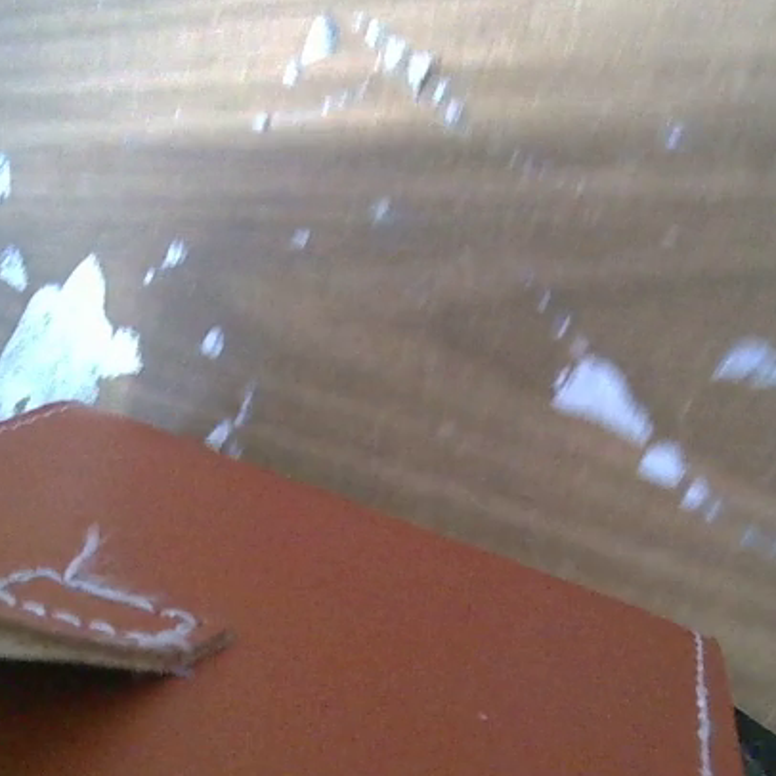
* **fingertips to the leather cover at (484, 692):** 2.6 centimeters
